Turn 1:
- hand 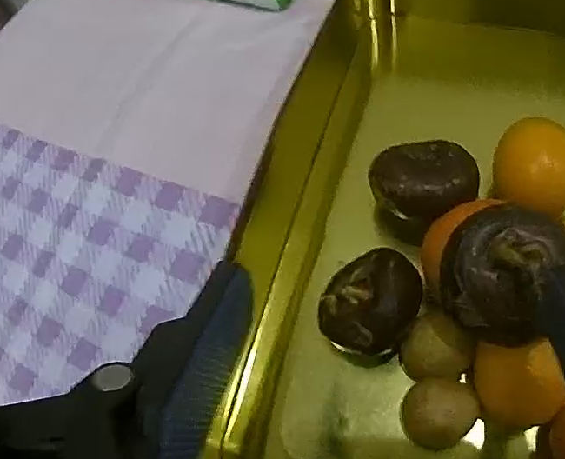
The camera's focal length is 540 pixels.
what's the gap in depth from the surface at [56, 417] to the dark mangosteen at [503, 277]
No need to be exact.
About 5 cm.
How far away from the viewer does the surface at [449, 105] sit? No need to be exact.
About 23 cm.
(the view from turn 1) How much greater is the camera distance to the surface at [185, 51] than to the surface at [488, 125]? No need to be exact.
About 6 cm.
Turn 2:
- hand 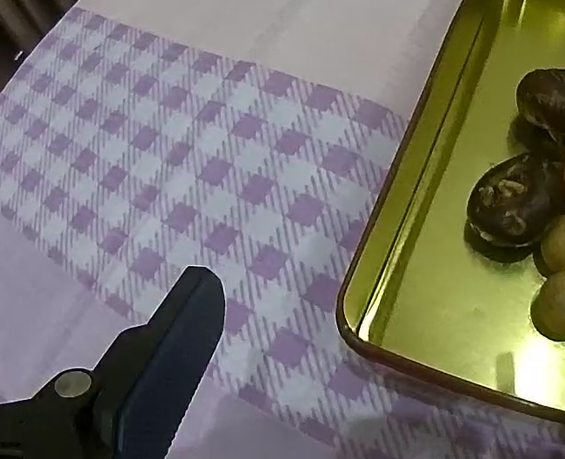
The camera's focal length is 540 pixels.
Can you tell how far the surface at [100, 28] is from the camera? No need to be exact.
About 32 cm.
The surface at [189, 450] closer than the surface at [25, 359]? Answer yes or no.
Yes.
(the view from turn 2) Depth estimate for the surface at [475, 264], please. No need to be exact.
About 20 cm.
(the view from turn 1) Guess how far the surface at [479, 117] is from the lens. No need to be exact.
About 22 cm.
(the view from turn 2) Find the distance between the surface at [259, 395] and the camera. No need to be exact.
About 20 cm.
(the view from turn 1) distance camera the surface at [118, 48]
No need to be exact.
About 30 cm.
